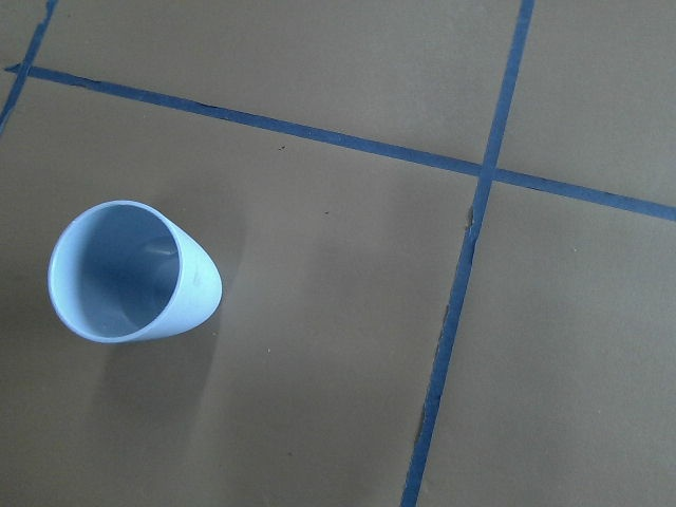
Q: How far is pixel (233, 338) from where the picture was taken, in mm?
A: 364 mm
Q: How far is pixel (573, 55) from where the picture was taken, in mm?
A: 383 mm
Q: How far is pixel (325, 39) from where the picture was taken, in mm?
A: 403 mm
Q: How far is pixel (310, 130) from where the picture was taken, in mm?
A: 389 mm
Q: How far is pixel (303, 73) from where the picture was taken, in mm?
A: 399 mm
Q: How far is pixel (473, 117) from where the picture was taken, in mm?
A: 380 mm
